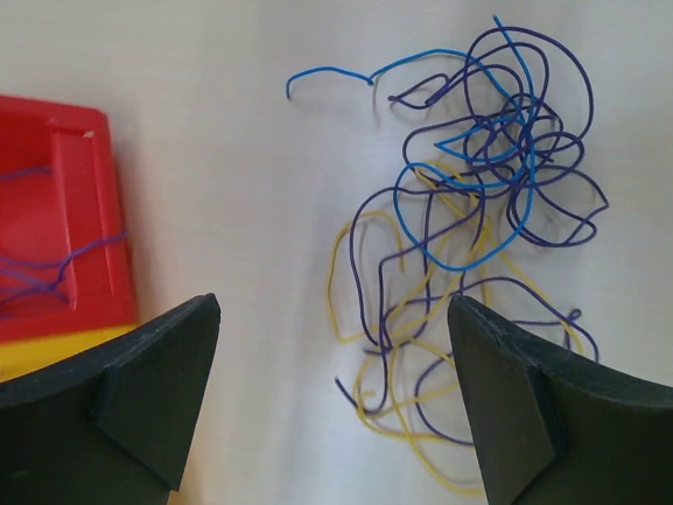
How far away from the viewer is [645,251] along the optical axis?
0.750 feet

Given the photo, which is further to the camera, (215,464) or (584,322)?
(215,464)

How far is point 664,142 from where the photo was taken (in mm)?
231

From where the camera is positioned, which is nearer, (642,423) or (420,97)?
(642,423)

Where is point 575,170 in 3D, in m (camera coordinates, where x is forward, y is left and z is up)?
(0.237, -0.127, 0.043)

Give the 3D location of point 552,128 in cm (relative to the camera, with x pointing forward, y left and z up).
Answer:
(24.0, -11.6, 6.6)

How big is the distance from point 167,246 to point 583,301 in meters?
0.234

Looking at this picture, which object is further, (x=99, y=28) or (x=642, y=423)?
(x=99, y=28)

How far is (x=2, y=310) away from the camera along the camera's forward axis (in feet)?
0.932

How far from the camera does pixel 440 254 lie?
246 millimetres

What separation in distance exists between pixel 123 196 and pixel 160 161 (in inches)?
1.24

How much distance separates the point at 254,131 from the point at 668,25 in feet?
0.761

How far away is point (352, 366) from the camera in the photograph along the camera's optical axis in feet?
0.818

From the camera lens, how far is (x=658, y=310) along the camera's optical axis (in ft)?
0.739

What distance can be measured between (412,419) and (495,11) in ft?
0.753

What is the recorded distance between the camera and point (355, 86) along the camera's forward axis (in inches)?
10.28

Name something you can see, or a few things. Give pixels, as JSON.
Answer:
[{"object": "cables", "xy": [475, 201]}]

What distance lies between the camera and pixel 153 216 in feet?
0.906
